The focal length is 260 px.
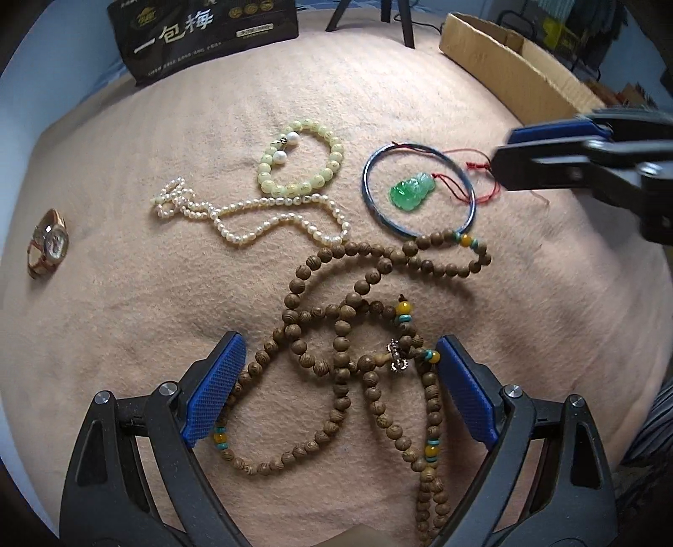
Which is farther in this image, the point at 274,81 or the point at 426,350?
the point at 274,81

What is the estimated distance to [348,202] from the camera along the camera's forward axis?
13.7 cm

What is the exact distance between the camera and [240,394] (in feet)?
0.331

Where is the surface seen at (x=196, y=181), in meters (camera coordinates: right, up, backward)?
(-0.090, 0.054, -0.143)

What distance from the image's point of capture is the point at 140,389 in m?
0.097

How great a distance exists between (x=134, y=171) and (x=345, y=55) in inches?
9.34

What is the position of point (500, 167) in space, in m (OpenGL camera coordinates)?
(0.065, 0.039, -0.082)

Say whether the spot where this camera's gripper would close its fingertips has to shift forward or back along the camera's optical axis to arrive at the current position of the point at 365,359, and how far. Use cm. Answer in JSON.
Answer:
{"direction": "back", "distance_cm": 2.8}

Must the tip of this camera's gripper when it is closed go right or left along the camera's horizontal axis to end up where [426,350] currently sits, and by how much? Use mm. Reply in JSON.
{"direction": "right", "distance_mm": 40}

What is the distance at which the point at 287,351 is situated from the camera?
0.357ft

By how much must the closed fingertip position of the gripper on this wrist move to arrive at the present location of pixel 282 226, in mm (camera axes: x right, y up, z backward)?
(-28, 55, 0)

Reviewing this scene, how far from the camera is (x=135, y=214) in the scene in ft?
0.442

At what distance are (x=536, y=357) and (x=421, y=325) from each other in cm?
7.6

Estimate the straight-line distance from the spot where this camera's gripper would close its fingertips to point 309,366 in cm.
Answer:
3.1

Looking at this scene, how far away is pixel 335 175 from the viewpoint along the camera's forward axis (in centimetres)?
14.3

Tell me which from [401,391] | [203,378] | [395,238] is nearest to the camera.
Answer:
[203,378]

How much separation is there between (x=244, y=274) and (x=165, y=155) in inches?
5.05

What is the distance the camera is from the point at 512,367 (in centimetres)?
10.5

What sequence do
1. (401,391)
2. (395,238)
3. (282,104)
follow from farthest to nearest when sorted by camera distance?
1. (282,104)
2. (395,238)
3. (401,391)

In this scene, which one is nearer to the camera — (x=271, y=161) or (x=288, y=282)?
(x=288, y=282)

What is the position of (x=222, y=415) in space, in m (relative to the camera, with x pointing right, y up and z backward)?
(-0.053, -0.070, -0.097)

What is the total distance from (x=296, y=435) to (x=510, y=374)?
10.9cm

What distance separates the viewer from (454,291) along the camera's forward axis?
11.9 cm

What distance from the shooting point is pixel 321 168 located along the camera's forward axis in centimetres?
14.6

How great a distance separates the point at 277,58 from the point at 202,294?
256 millimetres

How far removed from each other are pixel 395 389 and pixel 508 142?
5.22 inches
